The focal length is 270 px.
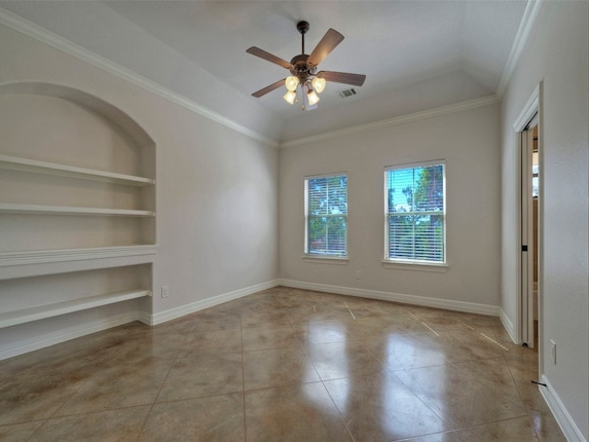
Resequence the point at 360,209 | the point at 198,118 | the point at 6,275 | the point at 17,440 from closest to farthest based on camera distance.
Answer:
the point at 17,440
the point at 6,275
the point at 198,118
the point at 360,209

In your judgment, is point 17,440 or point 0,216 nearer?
point 17,440

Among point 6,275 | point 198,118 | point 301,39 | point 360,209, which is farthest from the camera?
point 360,209

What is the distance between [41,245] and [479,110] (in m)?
5.52

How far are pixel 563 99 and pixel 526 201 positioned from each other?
56.1 inches

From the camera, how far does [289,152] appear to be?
550cm

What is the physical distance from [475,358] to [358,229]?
254cm

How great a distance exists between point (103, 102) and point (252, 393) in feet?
10.7

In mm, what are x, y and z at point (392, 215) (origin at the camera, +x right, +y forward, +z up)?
(1605, 4448, 94)

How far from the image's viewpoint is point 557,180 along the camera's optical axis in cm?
176

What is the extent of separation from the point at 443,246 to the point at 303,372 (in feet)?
9.59

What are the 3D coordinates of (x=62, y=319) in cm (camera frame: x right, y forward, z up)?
(-250, 288, -106)

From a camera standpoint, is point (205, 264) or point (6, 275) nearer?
point (6, 275)

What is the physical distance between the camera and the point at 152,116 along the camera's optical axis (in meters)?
3.37

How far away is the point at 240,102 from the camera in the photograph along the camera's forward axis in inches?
168

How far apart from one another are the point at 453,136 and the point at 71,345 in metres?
5.41

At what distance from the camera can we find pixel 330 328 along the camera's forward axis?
325 centimetres

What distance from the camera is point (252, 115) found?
15.2 feet

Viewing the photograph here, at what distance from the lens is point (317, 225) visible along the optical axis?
5.26 metres

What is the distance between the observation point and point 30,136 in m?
2.63

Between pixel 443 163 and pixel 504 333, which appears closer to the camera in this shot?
pixel 504 333

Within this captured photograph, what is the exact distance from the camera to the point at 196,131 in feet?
12.9

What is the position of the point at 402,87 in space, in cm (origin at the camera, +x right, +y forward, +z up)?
(157, 394, 194)
